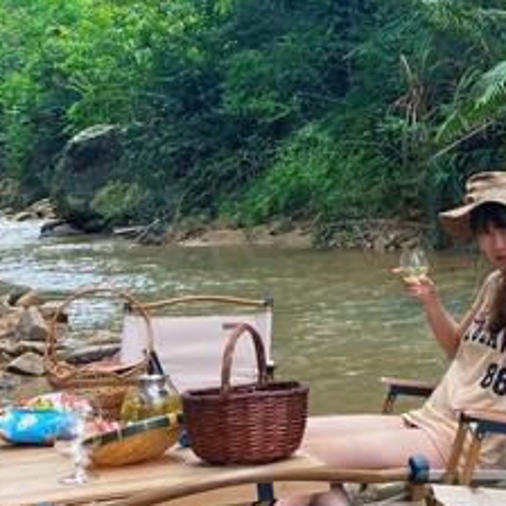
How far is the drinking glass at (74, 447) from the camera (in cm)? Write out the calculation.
Edges: (75, 399), (73, 484)
True size ≈ 24.6 cm
Size in pixels = √((75 - 73)² + (484 - 399)²) = 85 px
Focal length ≈ 1090 px
Distance = focal length · true size / size in pixels = 1090 · 24.6 / 85 = 315.5 cm
